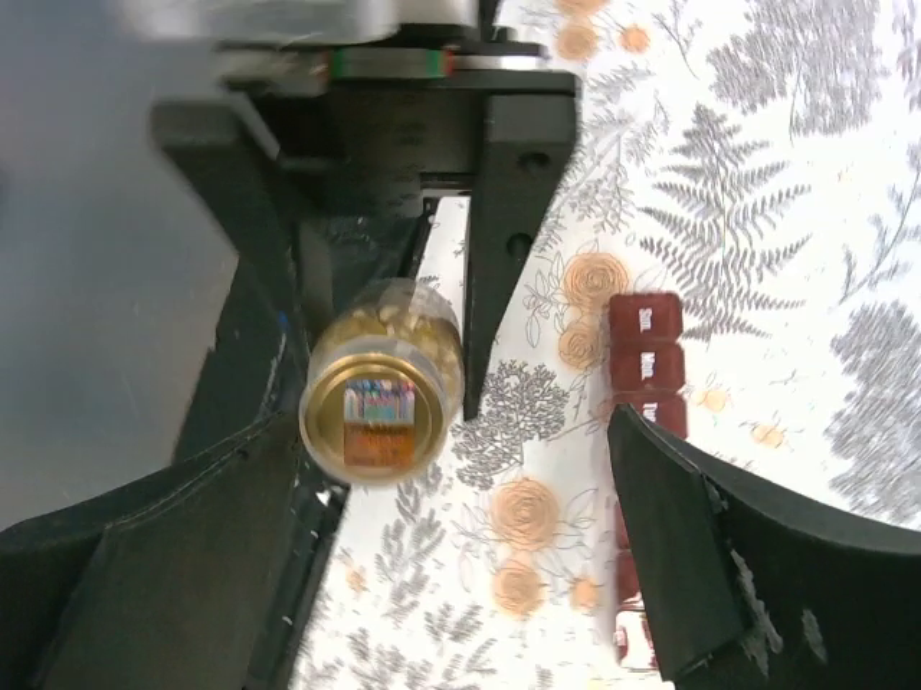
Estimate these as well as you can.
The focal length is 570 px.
Q: Give me the side offset to the gold lid at (324, 427), measured from the fingertips. Roughly is fine.
A: 3 cm left or so.
